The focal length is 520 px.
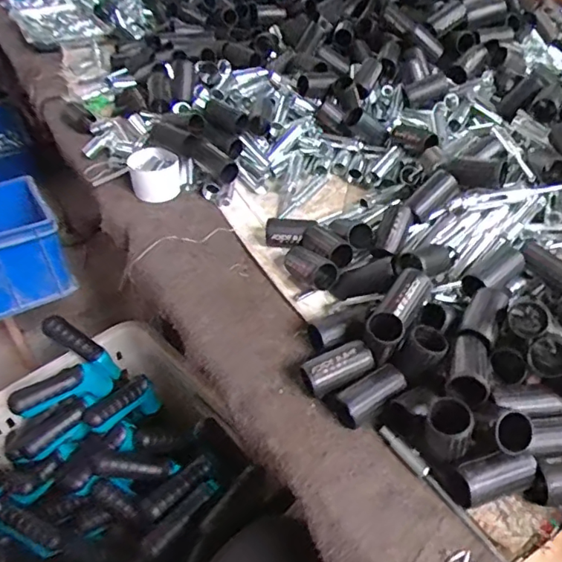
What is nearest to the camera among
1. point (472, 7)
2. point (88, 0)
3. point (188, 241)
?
point (188, 241)

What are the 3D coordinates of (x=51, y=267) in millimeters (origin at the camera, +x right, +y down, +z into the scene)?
(-404, -24, 916)

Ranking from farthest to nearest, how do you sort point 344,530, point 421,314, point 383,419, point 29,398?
point 29,398
point 421,314
point 383,419
point 344,530

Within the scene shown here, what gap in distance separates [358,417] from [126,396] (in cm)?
47.2

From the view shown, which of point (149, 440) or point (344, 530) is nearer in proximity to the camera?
point (344, 530)

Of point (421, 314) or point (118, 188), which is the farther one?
point (118, 188)

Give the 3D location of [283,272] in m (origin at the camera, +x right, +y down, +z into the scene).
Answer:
(0.003, -0.010, 0.604)

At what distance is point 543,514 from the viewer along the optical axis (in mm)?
404

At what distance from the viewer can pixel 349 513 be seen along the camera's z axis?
1.321ft

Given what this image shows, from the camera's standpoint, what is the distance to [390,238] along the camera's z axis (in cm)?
58.9

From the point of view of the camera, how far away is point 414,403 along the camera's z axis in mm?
434

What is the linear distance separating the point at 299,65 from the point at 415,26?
212 millimetres

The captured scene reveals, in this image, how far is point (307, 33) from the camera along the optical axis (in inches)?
35.35

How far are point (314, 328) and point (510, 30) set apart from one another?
0.684m

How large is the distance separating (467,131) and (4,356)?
1.231 m

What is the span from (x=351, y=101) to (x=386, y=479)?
587 millimetres

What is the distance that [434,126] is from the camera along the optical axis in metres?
0.750

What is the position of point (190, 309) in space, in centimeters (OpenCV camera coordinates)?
(-10.0, 3.2, 57.5)

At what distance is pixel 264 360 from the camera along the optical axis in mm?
516

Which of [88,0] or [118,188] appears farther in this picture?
[88,0]

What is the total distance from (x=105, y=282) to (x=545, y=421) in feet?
3.545

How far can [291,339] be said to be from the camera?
0.540 m

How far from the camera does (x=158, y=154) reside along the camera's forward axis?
2.382 feet
